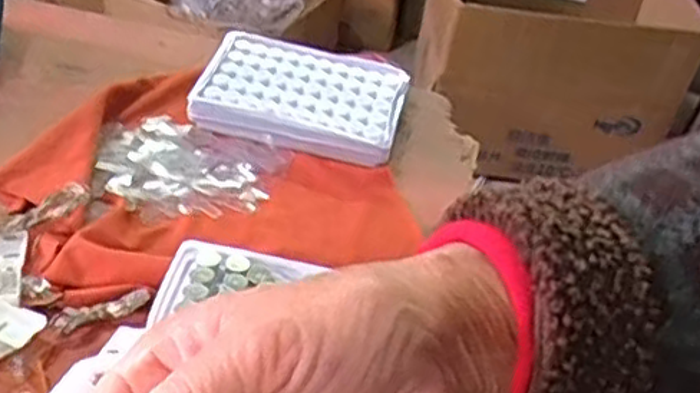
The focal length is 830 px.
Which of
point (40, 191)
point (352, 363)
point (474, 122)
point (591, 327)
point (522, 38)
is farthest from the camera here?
point (474, 122)

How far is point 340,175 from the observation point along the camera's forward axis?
1.661ft

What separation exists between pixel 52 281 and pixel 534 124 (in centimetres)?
105.4

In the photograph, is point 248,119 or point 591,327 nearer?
point 591,327

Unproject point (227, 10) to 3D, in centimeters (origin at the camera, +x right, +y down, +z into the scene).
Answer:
(-22.7, -34.4, 152.4)

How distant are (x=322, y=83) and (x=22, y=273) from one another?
0.781 ft

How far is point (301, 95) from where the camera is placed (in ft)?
1.767

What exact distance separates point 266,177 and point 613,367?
0.270 metres

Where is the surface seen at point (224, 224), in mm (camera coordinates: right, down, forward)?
(-71, 16, 461)

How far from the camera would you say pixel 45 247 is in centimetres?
41.2

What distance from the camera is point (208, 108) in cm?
51.8

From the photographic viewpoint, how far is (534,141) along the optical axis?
4.474ft

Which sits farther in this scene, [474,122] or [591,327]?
[474,122]

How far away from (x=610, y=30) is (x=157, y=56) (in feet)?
2.650

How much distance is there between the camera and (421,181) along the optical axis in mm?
517

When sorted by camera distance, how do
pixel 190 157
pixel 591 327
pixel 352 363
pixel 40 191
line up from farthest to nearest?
1. pixel 190 157
2. pixel 40 191
3. pixel 591 327
4. pixel 352 363

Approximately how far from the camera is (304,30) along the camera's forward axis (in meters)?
1.833

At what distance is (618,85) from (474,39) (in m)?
0.237

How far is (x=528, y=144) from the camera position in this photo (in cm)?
136.7

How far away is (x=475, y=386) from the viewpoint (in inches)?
10.65

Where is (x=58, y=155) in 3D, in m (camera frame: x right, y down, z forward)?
(-0.169, -0.024, 0.468)

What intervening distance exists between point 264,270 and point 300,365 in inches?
6.27

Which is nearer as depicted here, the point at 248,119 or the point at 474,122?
the point at 248,119
